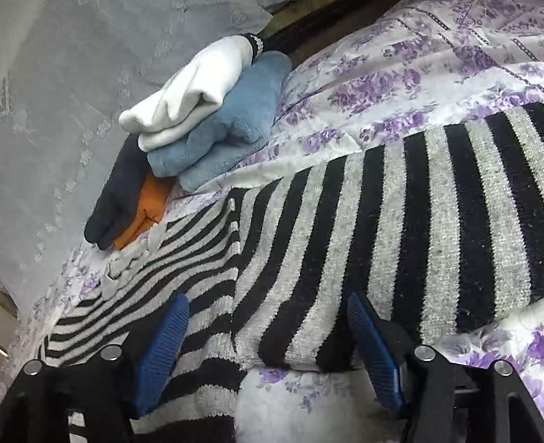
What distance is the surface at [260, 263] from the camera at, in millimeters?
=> 185 mm.
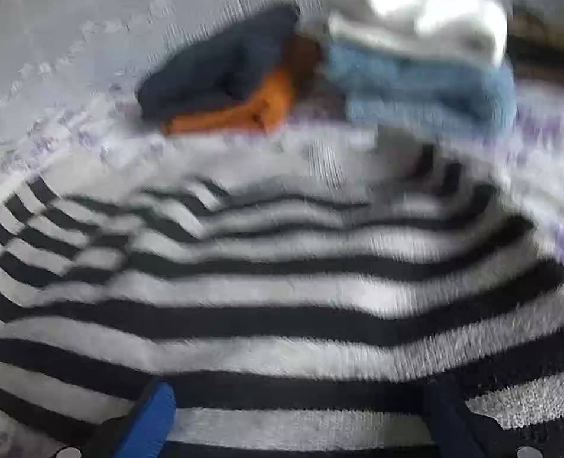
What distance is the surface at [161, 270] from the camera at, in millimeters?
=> 164 mm.
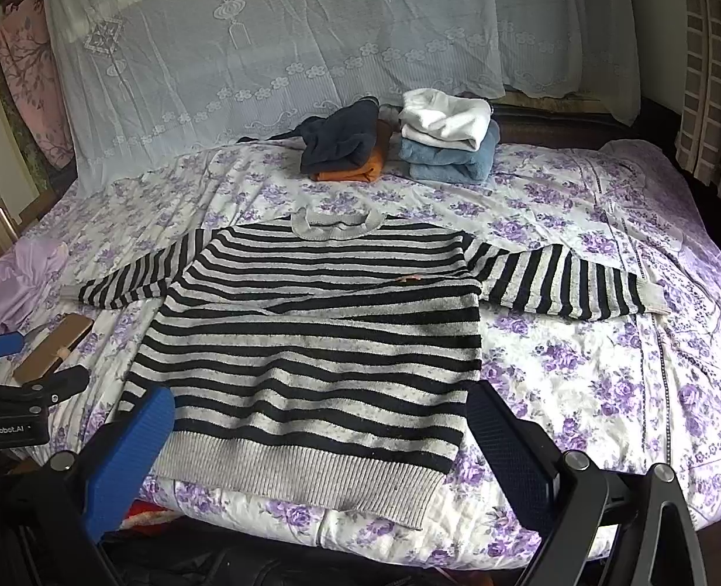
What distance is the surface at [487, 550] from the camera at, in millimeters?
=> 242 mm.
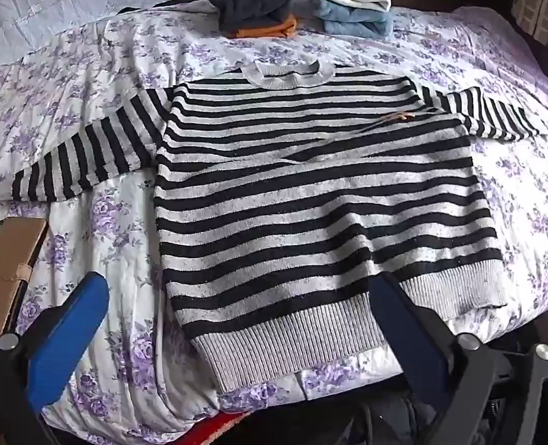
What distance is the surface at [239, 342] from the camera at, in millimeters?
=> 256 mm.
